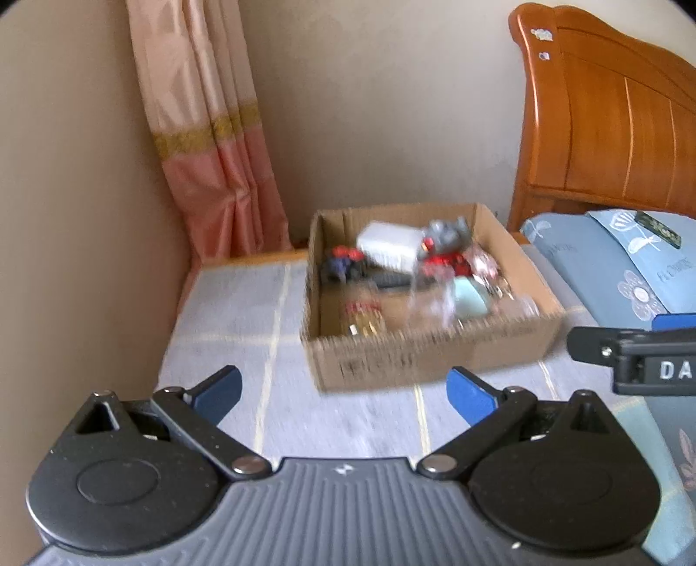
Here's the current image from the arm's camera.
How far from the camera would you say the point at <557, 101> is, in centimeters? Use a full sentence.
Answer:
In camera coordinates, the point at <557, 101> has a depth of 57 cm.
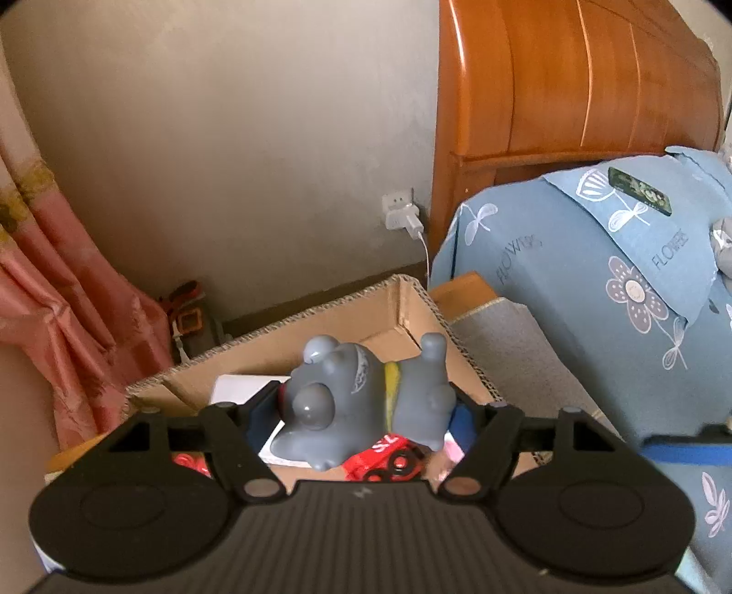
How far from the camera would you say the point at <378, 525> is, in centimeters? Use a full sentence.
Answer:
In camera coordinates, the point at <378, 525> has a depth of 5 cm.
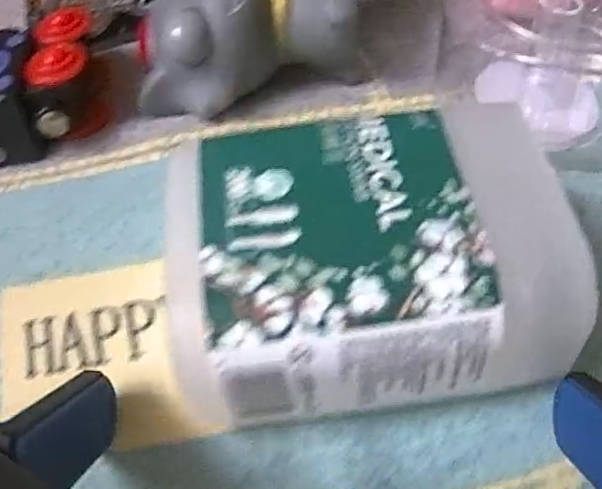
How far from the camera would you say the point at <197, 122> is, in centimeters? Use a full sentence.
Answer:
In camera coordinates, the point at <197, 122> has a depth of 21 cm.
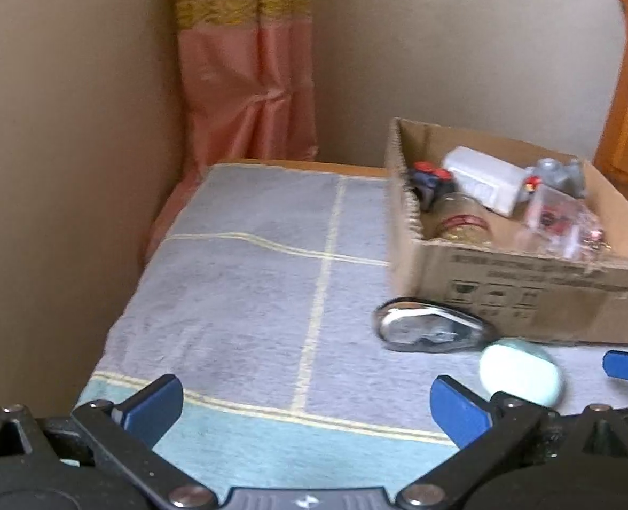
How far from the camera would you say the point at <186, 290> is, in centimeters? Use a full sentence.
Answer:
In camera coordinates, the point at <186, 290> has a depth of 28 cm.
